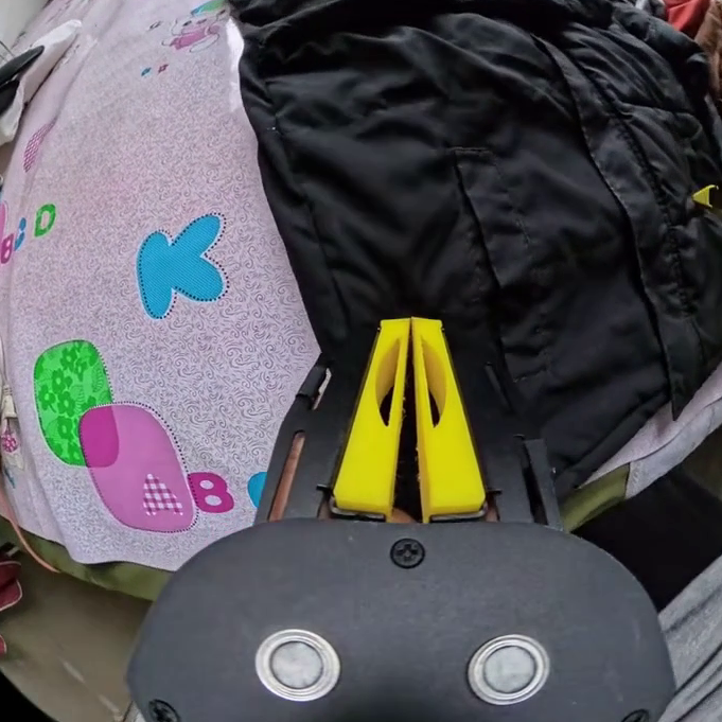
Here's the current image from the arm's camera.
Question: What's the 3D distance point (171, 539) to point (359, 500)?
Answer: 0.258 m

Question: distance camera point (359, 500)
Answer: 0.065 m

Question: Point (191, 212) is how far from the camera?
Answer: 0.191 m

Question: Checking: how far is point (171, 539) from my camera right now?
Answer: 0.211 m

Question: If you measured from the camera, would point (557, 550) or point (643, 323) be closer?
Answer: Point (557, 550)

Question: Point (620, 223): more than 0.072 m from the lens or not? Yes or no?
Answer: Yes

